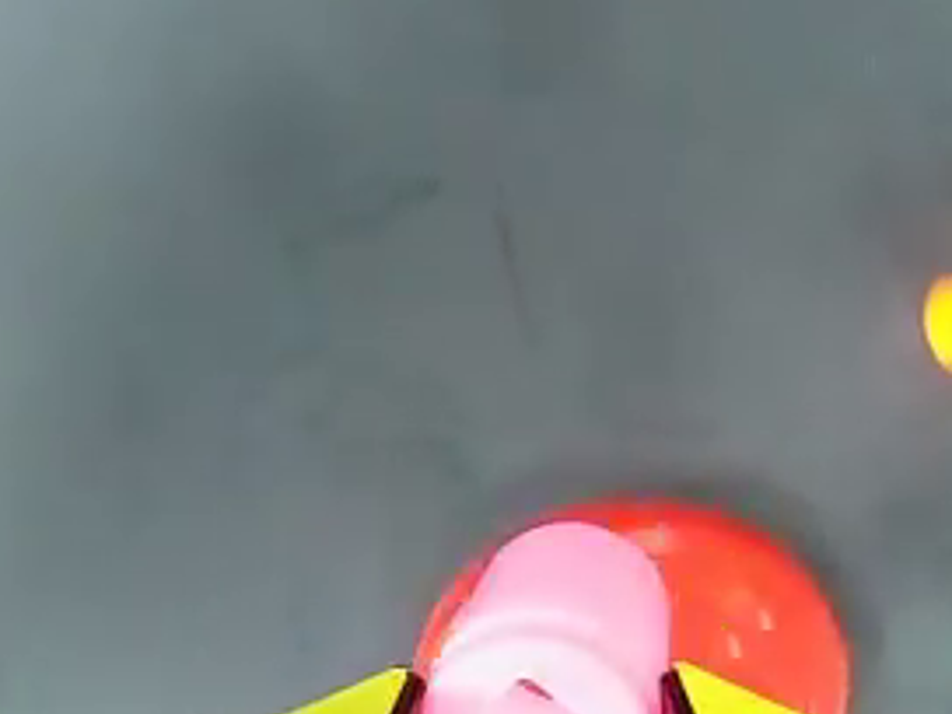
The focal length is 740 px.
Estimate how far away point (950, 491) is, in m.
0.262
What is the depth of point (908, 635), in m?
0.272
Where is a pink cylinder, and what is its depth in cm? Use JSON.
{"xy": [544, 705], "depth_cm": 10.0}
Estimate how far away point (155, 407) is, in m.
0.249
